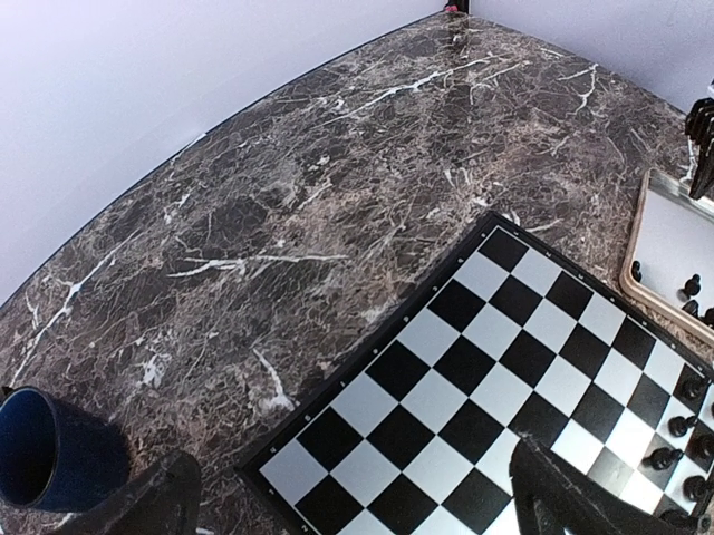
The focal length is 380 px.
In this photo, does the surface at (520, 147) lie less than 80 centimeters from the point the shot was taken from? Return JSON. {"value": true}
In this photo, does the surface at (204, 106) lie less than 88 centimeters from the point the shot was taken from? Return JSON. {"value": true}
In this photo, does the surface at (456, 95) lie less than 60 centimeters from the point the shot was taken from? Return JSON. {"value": true}
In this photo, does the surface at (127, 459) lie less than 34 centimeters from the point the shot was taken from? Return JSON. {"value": true}
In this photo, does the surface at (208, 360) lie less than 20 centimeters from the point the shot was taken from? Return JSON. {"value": false}
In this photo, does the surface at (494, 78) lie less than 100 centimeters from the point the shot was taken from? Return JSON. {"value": true}
